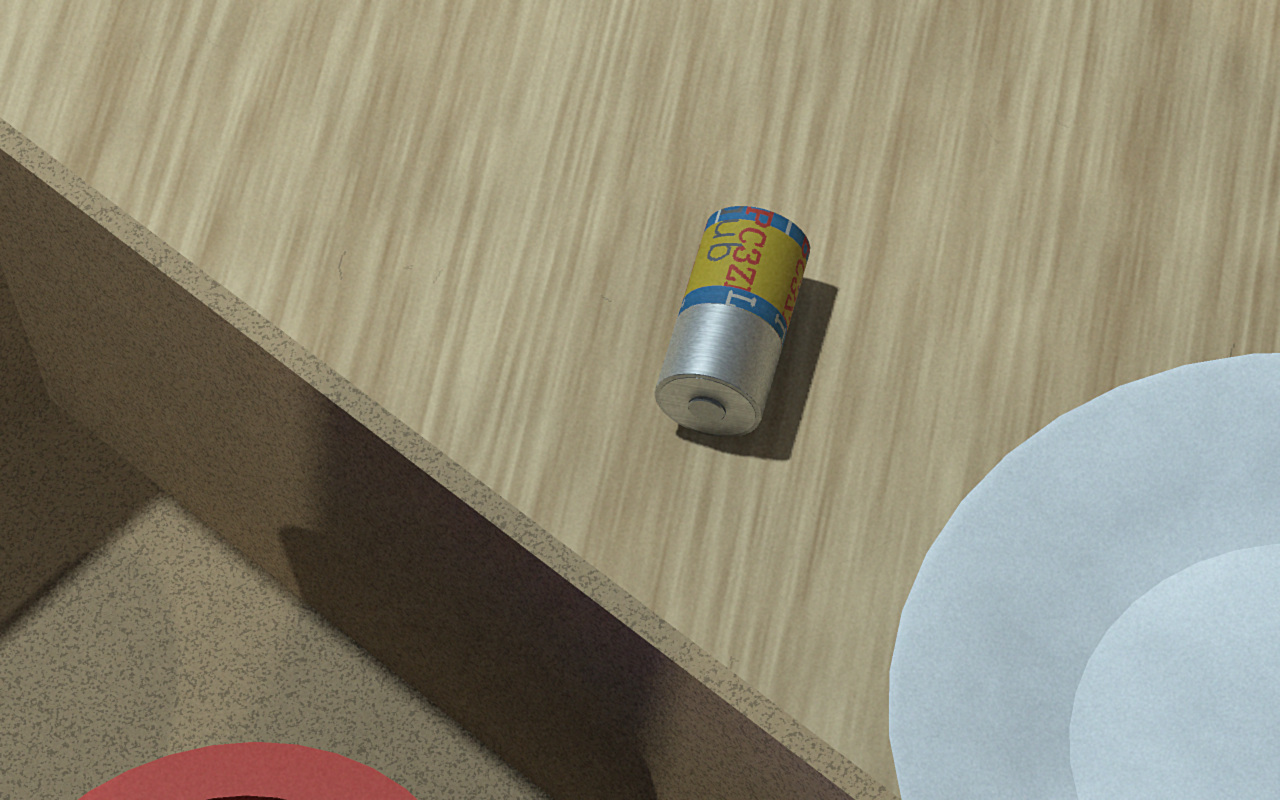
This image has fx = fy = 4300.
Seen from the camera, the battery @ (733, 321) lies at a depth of 100.9 cm.
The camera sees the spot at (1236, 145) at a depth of 105.6 cm.
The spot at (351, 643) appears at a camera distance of 99.5 cm.
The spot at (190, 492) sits 100.9 cm from the camera.
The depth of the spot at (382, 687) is 98.8 cm.
